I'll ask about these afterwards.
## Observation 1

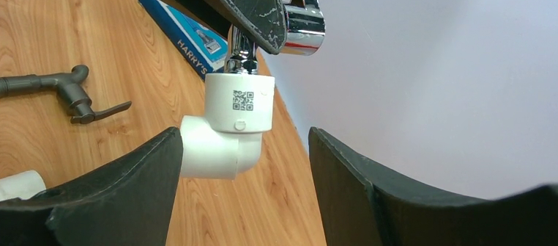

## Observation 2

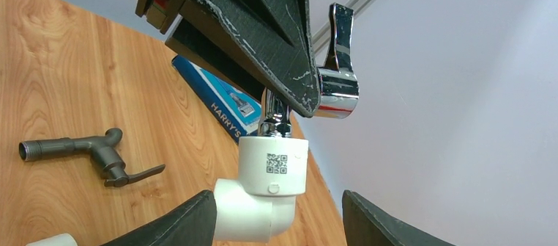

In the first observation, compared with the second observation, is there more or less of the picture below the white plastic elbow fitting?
more
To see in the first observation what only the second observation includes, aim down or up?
up
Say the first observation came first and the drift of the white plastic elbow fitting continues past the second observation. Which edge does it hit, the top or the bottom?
the bottom
